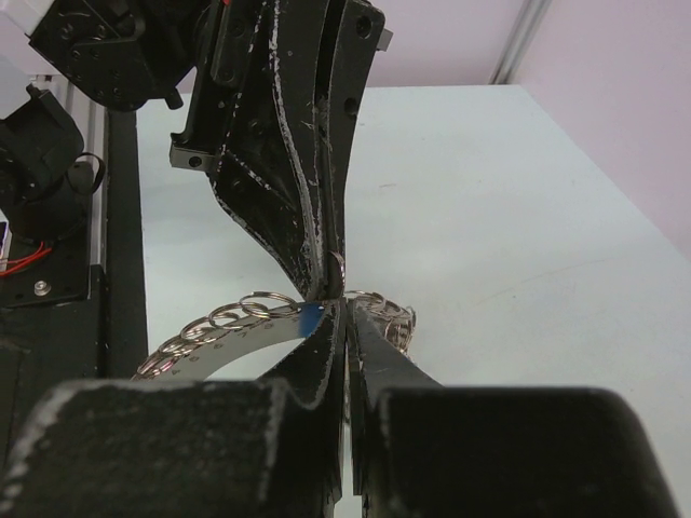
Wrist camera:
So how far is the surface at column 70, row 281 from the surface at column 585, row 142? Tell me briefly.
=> I get 766 millimeters.
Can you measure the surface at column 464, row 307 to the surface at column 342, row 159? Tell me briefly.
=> Best guess: 335 millimeters.
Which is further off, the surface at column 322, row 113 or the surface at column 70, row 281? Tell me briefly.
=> The surface at column 70, row 281, it's more distant.
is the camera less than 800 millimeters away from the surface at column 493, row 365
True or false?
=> true
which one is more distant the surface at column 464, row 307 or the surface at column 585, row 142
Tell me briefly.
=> The more distant is the surface at column 585, row 142.
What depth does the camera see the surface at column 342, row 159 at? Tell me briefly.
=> 181 millimeters, roughly.
